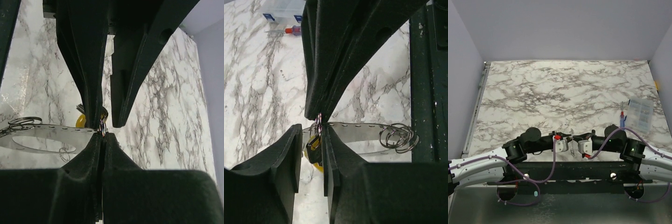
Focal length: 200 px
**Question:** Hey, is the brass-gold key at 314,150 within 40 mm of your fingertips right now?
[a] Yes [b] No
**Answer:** a

